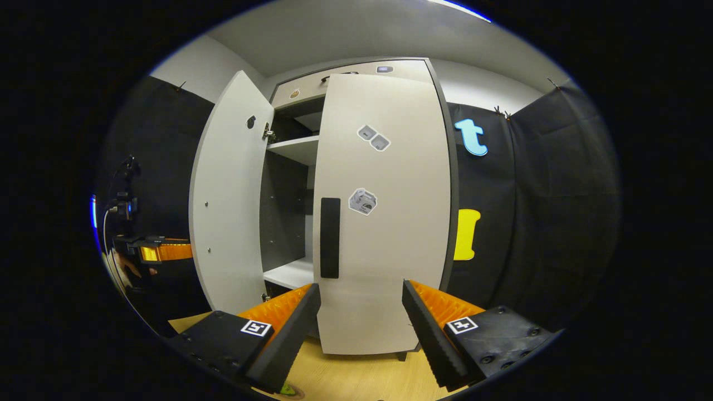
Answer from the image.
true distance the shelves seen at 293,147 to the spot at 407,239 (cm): 41
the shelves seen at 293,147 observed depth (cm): 47
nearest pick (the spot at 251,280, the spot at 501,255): spot at 251,280
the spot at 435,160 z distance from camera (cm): 30
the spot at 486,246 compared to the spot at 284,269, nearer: spot at 284,269
